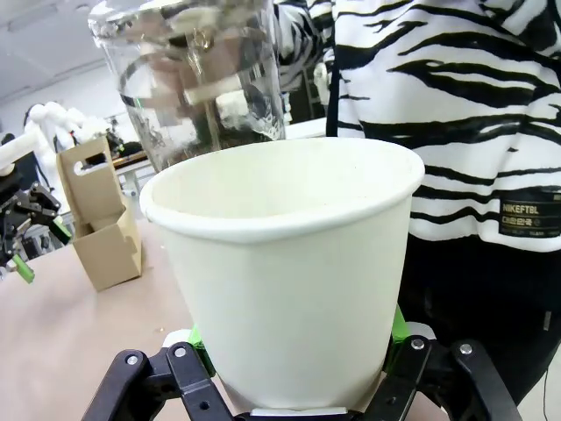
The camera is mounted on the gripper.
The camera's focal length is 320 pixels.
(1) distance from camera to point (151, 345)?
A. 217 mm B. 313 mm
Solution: B
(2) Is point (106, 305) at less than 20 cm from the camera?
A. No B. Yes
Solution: A
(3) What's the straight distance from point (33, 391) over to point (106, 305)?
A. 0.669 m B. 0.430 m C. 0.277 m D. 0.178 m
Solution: D
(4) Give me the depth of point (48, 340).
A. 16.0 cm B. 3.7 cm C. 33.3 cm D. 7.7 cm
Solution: C
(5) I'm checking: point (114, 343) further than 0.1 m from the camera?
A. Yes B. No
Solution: A
